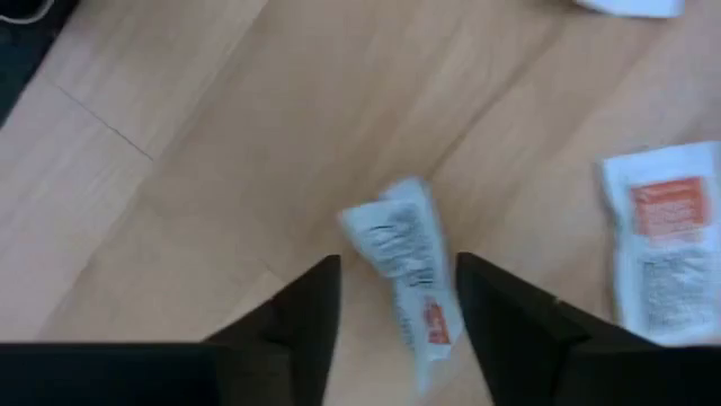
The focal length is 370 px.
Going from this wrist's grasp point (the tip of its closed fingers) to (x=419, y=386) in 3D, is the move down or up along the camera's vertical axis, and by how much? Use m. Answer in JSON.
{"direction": "down", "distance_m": 0.041}

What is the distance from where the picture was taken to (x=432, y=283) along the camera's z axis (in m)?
0.111

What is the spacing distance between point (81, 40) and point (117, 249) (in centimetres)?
6.2

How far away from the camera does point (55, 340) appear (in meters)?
0.122

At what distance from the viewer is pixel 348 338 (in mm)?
119

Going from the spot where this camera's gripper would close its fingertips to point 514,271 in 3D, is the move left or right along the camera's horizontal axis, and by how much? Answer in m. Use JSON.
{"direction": "right", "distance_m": 0.036}

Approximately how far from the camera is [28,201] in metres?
0.113

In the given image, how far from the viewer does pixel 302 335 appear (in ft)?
0.210

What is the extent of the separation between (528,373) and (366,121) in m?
0.074

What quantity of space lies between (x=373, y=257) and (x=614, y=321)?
0.259 ft

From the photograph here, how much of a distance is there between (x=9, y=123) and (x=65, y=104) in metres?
0.019

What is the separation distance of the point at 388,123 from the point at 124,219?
8.7 cm

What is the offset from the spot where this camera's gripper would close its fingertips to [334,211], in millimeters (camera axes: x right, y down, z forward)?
(-19, -17, 2)

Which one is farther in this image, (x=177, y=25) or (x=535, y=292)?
(x=177, y=25)

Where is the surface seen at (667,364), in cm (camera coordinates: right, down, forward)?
(3.4, 1.8, 4.0)

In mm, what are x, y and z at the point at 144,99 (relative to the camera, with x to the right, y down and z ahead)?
(-64, -31, 106)

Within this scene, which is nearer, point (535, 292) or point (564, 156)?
point (535, 292)

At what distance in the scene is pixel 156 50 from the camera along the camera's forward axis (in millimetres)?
103

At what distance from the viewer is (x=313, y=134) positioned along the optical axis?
0.350ft

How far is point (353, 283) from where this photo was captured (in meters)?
0.115

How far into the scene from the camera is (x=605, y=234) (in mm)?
109

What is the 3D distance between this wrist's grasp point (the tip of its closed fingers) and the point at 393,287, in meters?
0.009

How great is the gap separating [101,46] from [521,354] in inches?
5.23

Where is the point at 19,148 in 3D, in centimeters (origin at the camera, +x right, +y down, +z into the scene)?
(-10.4, -1.8, 11.0)
